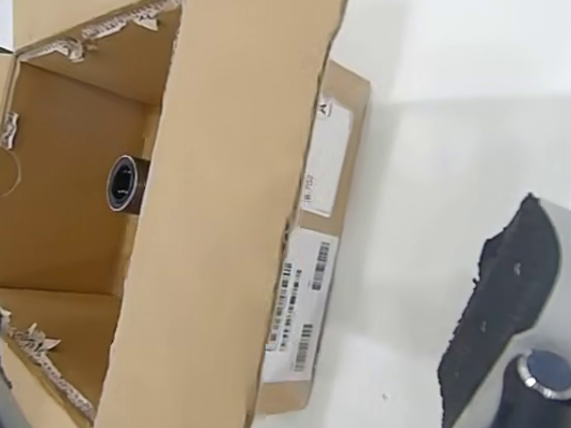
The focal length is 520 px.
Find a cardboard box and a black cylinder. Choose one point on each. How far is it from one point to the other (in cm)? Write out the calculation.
Cardboard box: at (143, 319), depth ≈ 22.8 cm
Black cylinder: at (129, 174), depth ≈ 45.4 cm
Offset in the image plane ≈ 9.7 cm
Depth offset = 45.4 − 22.8 = 22.6 cm
Distance = √(offset in the image plane² + depth offset²) = √(9.7² + 22.6²) = 24.6 cm
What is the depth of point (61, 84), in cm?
51.5
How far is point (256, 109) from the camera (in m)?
0.187
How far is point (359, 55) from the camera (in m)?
0.376
